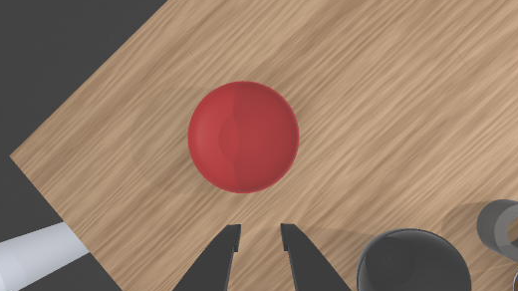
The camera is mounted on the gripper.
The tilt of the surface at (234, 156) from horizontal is 0°.
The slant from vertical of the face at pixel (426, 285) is 32°.
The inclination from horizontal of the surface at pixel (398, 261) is 0°.
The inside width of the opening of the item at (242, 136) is 11 centimeters.
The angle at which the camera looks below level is 85°.
